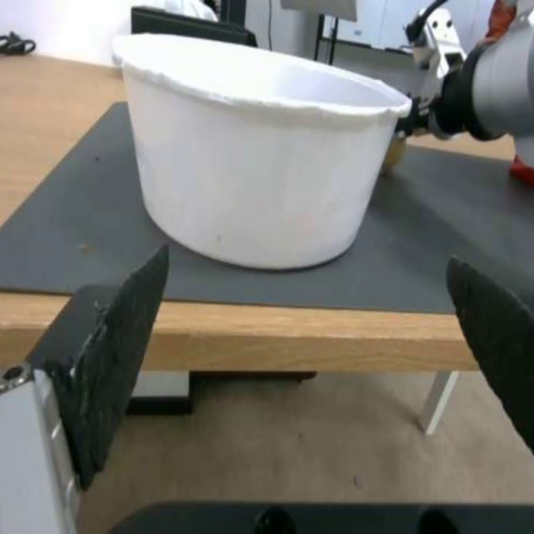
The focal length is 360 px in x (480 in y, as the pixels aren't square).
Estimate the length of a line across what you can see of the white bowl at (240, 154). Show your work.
Physical size ≈ 17.7 cm
Edges: (133, 132), (373, 183)
Size in pixels = √((373 − 133)² + (183 − 132)²) = 245 px
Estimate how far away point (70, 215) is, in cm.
28.2
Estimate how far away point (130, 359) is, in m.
0.101
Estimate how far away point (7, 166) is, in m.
0.332
